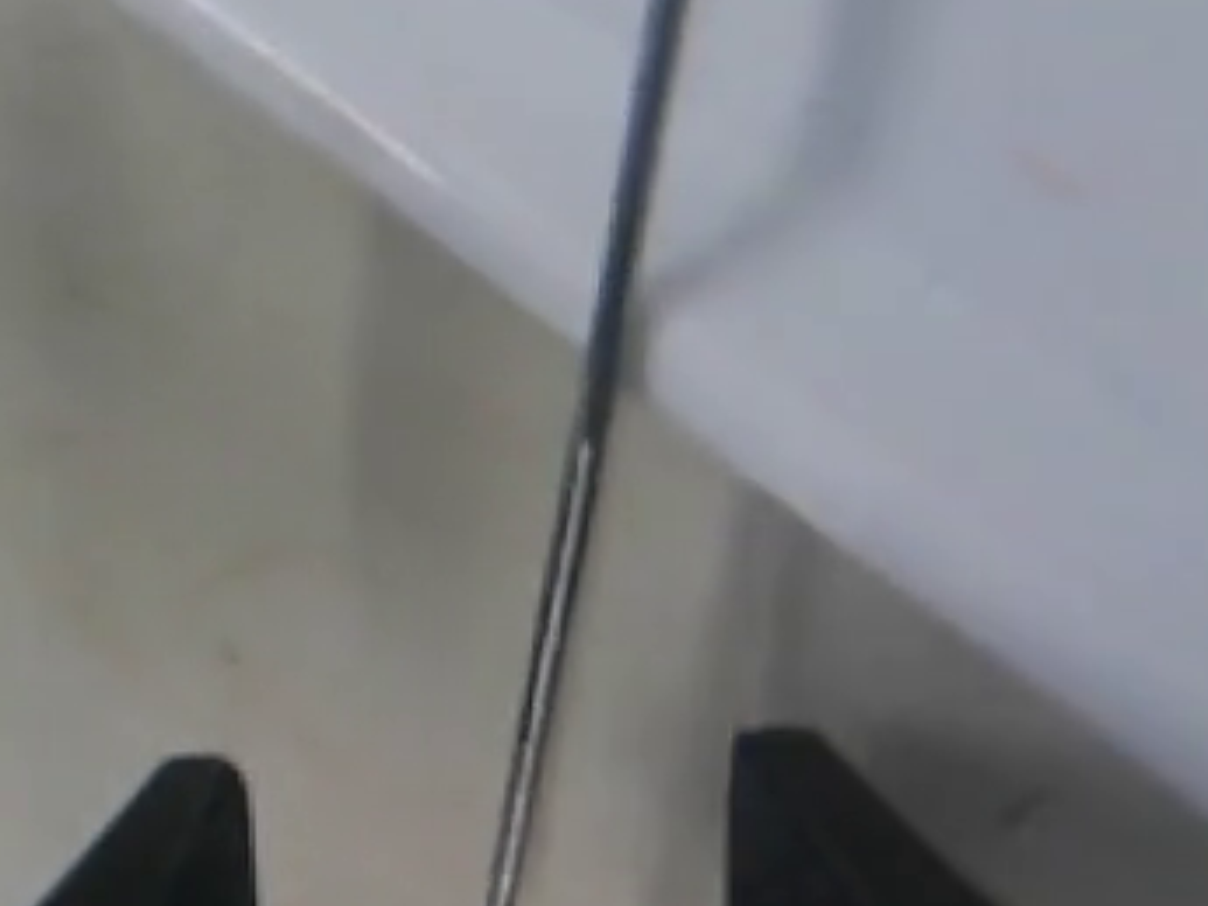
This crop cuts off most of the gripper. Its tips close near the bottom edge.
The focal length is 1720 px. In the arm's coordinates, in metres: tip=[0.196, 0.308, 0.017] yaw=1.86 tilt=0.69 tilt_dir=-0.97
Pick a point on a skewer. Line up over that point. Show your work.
Skewer: at (582, 449)
Spot straight below the gripper: (653, 737)
Error right in the picture ≈ -0.008 m
Error up in the picture ≈ 0.022 m
Picture right, in the arm's axes = (cos(yaw), sin(yaw)) = (cos(1.86), sin(1.86)) = (-0.285, 0.958)
Picture up, in the arm's axes = (-sin(yaw), cos(yaw)) = (-0.958, -0.285)
Move = error right × picture right + error up × picture up = -0.008 × (-0.285, 0.958) + 0.022 × (-0.958, -0.285) = (-0.019, -0.014) m
Target = tip + move = (0.196, 0.308) + (-0.019, -0.014) = (0.177, 0.294) m
Distance to move = √((-0.019)² + (-0.014)²) = 0.024 m
Lined up before moving (within 0.02 m)? 0.024 ≥ 0.02, so no
